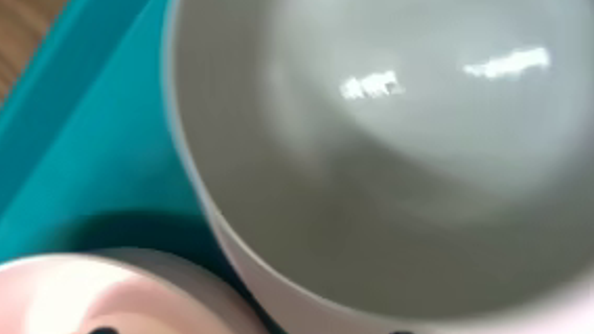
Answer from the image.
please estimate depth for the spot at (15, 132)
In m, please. Around 0.213 m.
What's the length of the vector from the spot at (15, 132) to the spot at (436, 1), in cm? roughly 13.6 cm
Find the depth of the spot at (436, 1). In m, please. It's 0.189 m away.
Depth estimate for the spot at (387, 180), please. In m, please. 0.199 m.
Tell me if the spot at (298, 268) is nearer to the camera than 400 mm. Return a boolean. true
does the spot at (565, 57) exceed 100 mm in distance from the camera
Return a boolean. true
